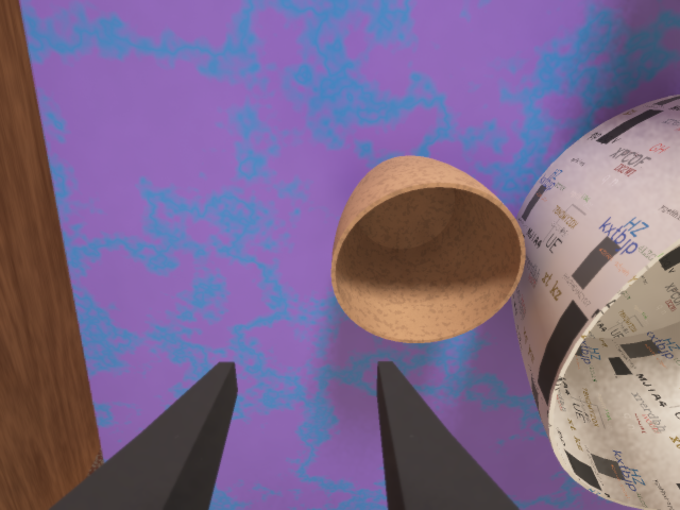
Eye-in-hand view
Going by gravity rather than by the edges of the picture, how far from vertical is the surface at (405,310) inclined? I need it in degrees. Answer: roughly 8°
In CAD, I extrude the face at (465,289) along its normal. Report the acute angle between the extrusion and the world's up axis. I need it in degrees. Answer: roughly 82°
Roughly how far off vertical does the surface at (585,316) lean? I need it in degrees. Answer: roughly 3°
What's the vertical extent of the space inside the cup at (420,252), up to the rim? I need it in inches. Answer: roughly 2.5 in
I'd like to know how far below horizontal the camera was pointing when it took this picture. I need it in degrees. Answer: roughly 58°
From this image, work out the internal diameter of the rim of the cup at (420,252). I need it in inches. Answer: roughly 3.1 in
